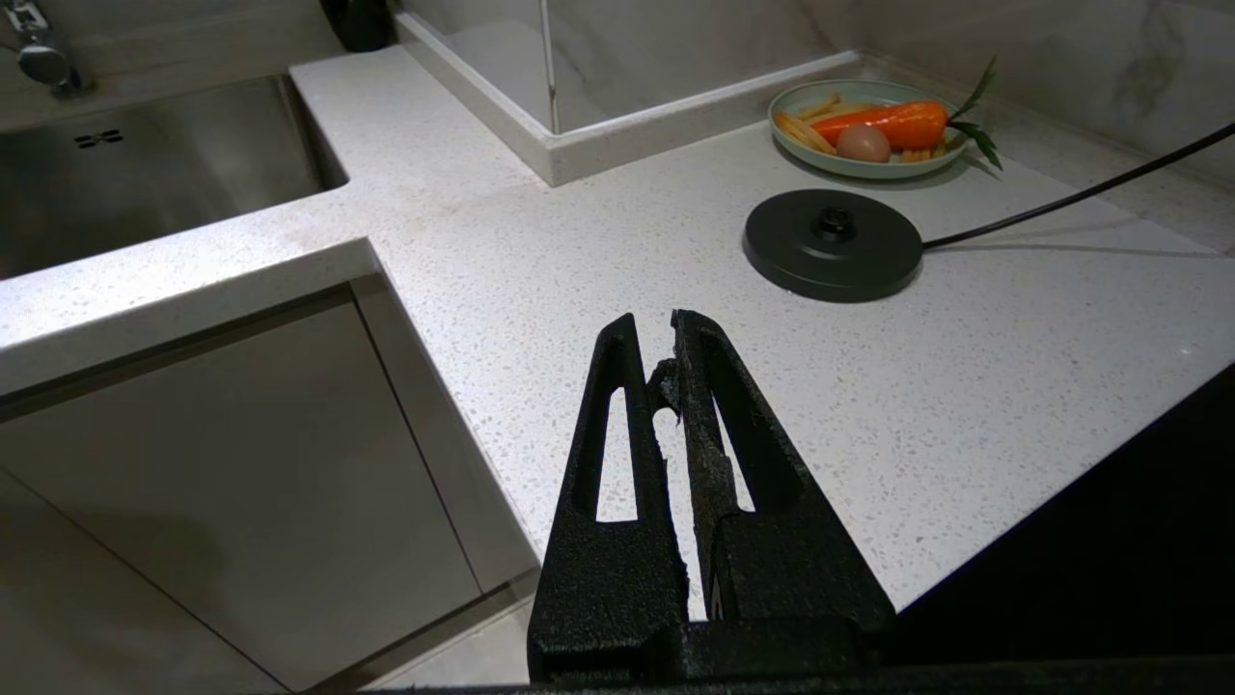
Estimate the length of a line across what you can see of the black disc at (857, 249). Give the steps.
True size ≈ 14.0 cm
Opposite edges: (745, 231), (920, 260)
Size in the image = sqrt((920 - 745)^2 + (260 - 231)^2) = 177 px
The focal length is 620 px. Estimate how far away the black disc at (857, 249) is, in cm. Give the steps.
Depth = focal length * true size / size in the image = 620 * 14.0 / 177 = 49.0 cm
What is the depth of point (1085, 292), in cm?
48.3
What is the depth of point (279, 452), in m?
0.68
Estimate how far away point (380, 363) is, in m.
0.68
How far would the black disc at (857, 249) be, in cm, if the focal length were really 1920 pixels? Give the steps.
Depth = focal length * true size / size in the image = 1920 * 14.0 / 177 = 151.9 cm
